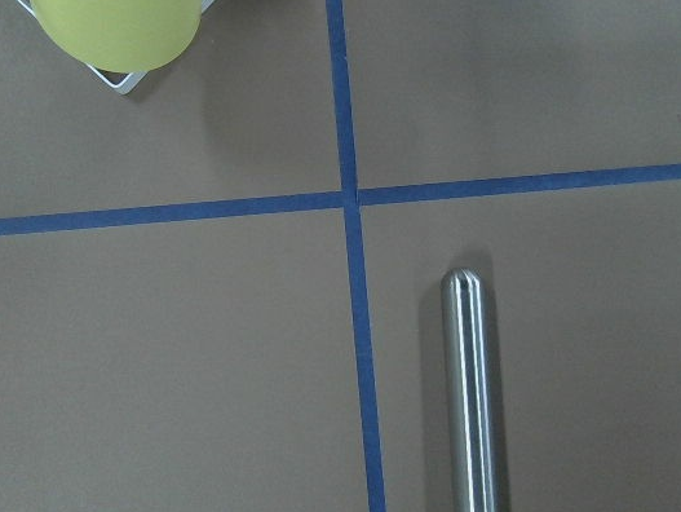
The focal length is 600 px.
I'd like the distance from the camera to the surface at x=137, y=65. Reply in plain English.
Estimated at 26.8cm.
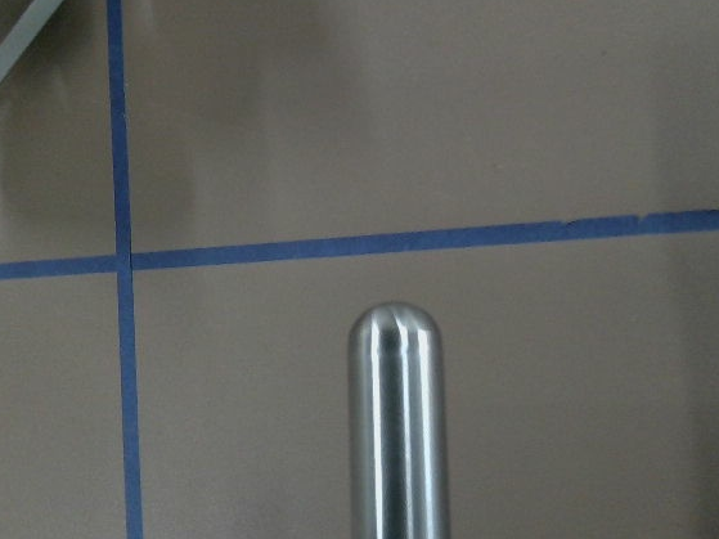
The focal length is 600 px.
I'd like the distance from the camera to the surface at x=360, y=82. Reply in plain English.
Estimated at 30.5cm.
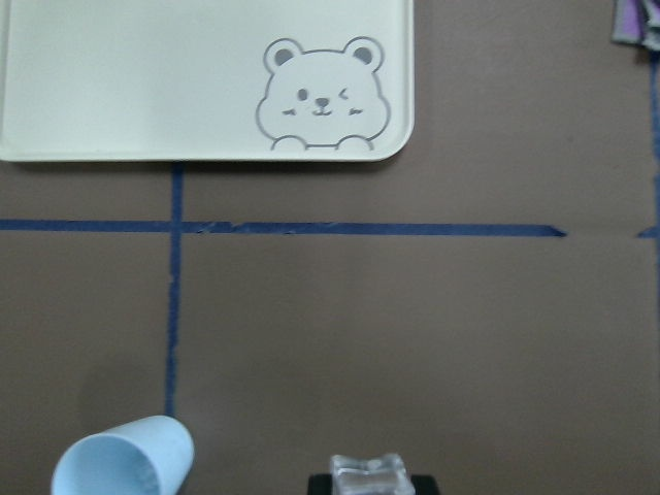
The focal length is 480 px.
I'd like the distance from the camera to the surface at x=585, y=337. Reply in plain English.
Estimated at 37.5cm.
